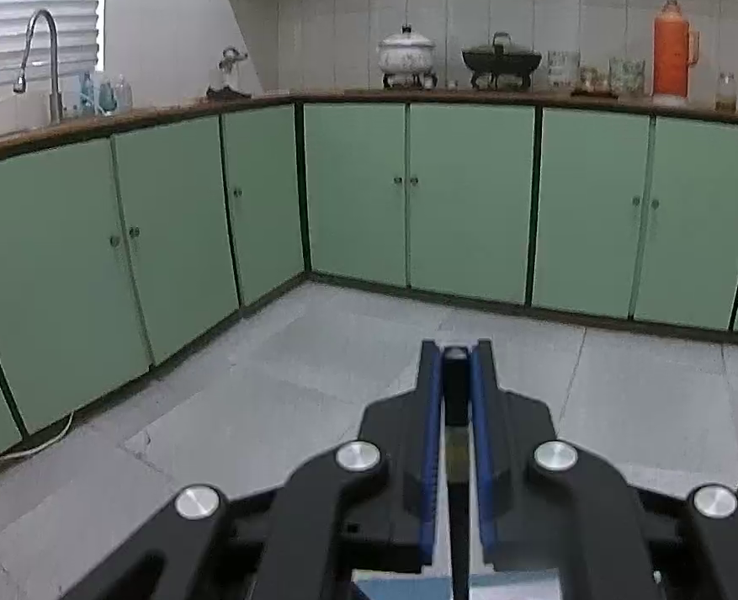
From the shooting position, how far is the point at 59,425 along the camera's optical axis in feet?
4.136

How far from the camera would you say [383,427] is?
0.092m

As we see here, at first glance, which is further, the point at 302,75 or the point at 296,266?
the point at 302,75

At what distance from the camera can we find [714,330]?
147.1 centimetres

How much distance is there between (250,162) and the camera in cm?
178.1

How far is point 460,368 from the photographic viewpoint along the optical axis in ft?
0.373

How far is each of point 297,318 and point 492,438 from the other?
73.05 inches

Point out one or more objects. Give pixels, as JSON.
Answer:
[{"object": "dark chopstick", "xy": [459, 589]}]

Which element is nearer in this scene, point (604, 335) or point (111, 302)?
point (111, 302)

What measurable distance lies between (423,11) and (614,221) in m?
1.317

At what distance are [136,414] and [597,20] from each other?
85.75 inches

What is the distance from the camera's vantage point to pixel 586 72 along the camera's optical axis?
1528 millimetres

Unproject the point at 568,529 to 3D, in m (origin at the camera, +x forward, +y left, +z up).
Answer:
(0.064, -0.026, -0.033)

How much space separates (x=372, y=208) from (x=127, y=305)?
38.73 inches

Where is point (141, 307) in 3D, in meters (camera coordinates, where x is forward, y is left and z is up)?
(1.441, 0.680, -0.039)

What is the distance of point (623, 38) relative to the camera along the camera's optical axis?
1696 millimetres

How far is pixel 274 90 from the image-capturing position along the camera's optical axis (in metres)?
2.548

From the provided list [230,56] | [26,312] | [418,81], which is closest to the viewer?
[26,312]
